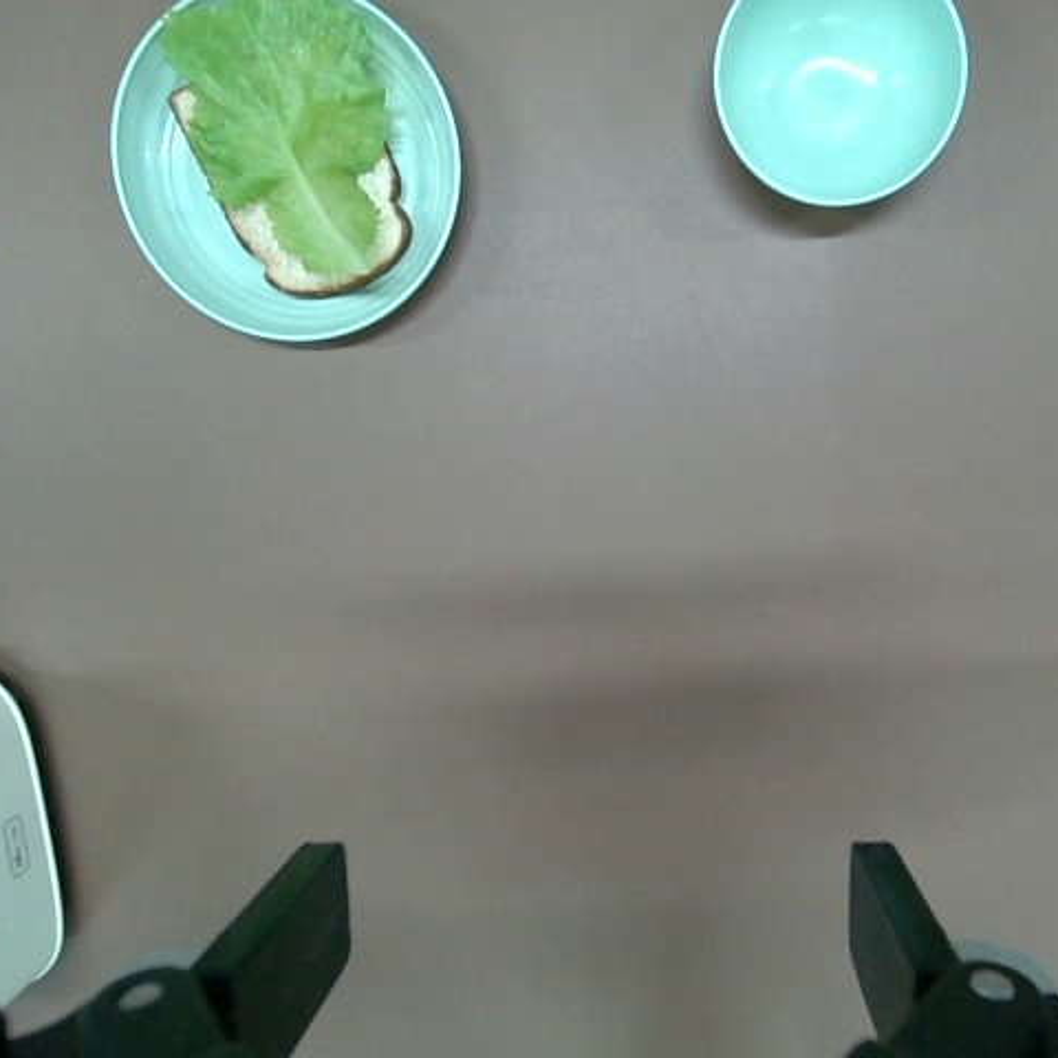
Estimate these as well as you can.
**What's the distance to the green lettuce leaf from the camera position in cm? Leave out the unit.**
47.1

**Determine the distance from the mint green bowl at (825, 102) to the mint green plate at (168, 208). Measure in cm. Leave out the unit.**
39.0

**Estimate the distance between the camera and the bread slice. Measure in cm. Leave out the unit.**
49.1

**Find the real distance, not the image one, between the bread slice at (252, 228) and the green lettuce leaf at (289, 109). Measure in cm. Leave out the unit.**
6.9

